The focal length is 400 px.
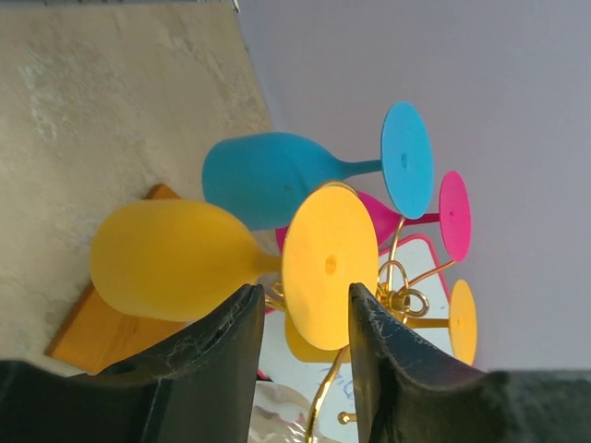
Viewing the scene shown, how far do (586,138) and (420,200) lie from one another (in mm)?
333

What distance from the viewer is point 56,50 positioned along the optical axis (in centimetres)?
42.2

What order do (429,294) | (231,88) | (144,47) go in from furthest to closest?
(231,88) > (429,294) > (144,47)

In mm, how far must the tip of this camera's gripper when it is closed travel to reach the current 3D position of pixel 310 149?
168

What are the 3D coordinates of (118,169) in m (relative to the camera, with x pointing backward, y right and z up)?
(-0.464, -0.199, 0.059)

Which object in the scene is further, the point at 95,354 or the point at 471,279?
the point at 471,279

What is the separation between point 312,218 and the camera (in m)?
0.171

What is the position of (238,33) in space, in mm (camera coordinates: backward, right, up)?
(-625, -87, 292)

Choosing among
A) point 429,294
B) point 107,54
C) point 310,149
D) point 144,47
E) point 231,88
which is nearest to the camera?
point 310,149

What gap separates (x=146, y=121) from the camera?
494 millimetres

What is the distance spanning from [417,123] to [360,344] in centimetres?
20.2

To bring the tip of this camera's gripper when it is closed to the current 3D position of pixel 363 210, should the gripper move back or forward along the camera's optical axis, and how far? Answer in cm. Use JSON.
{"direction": "forward", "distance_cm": 5.0}

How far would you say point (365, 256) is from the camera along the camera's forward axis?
0.660ft

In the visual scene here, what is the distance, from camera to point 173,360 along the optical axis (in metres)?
0.078

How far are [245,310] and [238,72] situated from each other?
57.1 centimetres

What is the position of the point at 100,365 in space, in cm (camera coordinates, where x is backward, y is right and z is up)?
(-41.4, -19.7, -14.6)

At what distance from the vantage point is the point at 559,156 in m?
0.467

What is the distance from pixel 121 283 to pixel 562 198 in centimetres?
51.5

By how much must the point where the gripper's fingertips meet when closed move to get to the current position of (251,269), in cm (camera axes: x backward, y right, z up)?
(-6.7, -2.7, 0.1)

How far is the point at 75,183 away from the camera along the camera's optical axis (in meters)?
0.428

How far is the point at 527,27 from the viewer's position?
43.2cm

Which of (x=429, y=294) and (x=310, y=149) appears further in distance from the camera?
(x=429, y=294)

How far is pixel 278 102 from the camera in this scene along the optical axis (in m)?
0.663

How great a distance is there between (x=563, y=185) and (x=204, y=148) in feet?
1.564

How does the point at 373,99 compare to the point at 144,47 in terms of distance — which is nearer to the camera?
the point at 144,47

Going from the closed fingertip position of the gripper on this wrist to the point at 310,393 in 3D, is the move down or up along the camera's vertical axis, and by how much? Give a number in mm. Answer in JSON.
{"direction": "down", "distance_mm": 237}

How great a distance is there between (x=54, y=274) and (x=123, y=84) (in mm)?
225
